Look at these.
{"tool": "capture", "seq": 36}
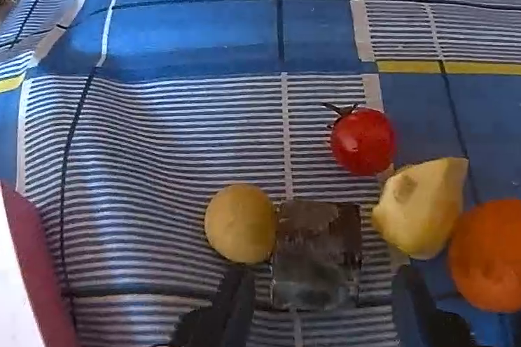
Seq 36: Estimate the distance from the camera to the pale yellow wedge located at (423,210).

approximately 0.127 m

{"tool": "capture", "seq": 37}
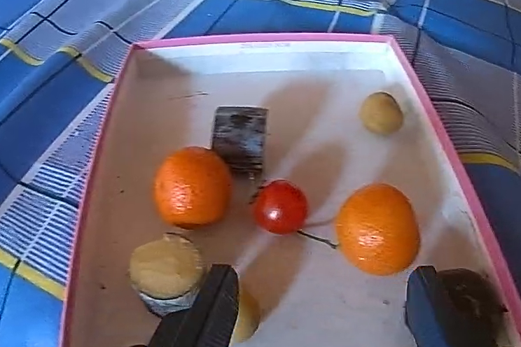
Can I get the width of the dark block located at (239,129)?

approximately 0.028 m

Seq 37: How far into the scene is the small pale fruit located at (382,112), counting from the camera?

approximately 0.255 m

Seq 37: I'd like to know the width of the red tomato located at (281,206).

approximately 0.027 m

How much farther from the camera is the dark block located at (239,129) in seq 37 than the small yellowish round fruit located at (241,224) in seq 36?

0.073 m

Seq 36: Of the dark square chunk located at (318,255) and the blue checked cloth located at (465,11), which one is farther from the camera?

the blue checked cloth

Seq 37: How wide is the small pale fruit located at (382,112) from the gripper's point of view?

approximately 0.027 m

